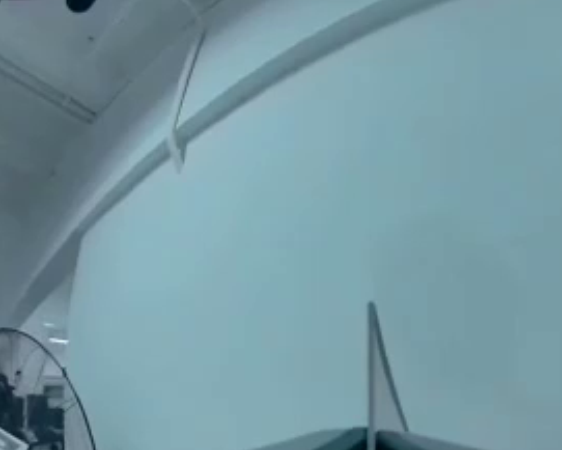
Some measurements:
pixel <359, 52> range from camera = 81 centimeters.
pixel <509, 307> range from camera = 35 centimeters.
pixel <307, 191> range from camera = 70 centimeters.
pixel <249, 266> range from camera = 73 centimeters.
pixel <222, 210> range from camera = 88 centimeters.
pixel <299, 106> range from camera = 86 centimeters.
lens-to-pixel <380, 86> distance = 70 centimeters.
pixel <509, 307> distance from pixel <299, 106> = 72 centimeters.
